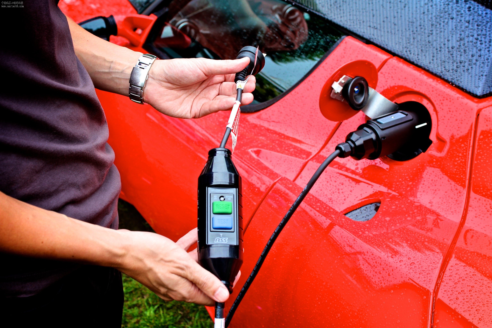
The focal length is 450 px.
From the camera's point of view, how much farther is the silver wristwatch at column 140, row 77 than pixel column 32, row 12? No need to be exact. Around 20 cm
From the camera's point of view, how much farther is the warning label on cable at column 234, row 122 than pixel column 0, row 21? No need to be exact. Around 15 cm
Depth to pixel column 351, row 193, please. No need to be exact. Around 63 cm
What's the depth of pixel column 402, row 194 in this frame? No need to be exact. Around 61 cm
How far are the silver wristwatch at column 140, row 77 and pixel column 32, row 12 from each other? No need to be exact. Around 21 cm
